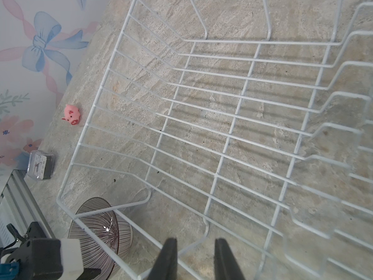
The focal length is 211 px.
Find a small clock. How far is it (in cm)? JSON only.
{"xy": [40, 164], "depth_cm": 49.0}
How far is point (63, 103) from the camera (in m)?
0.557
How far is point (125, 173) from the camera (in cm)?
37.8
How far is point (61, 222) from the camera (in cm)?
44.0
